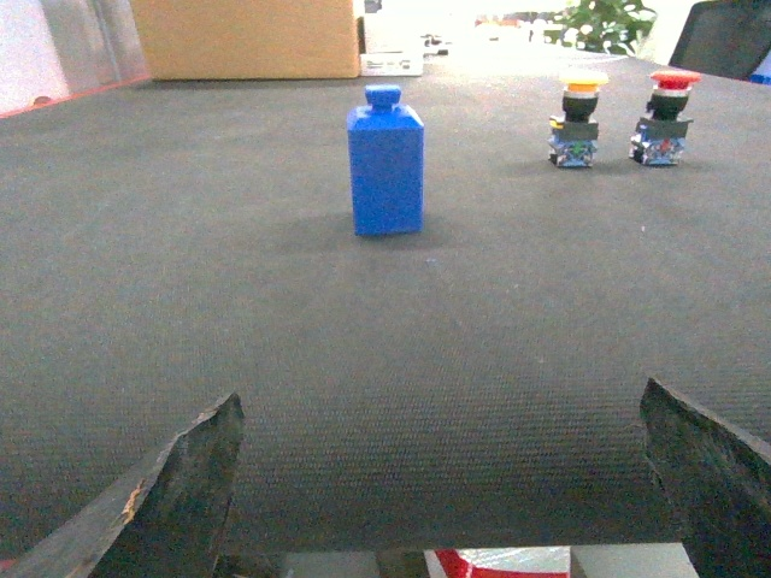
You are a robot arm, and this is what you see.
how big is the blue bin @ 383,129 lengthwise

around 9.2 cm

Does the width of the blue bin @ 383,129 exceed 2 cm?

yes

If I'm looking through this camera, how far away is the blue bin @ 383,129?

around 28.9 cm

